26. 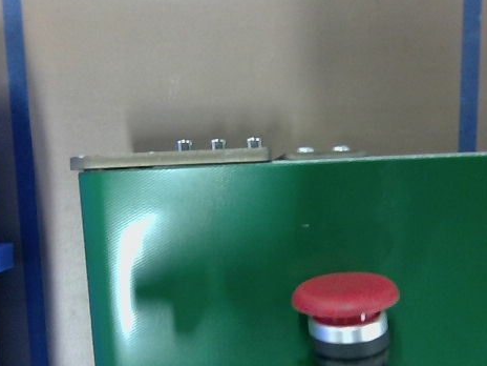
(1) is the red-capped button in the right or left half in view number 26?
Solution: right
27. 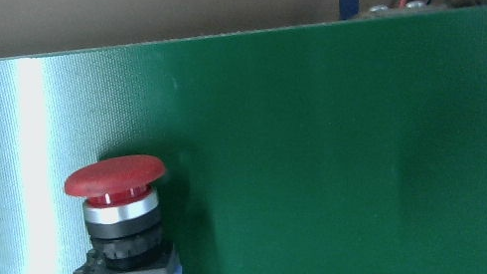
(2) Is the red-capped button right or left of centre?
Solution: left
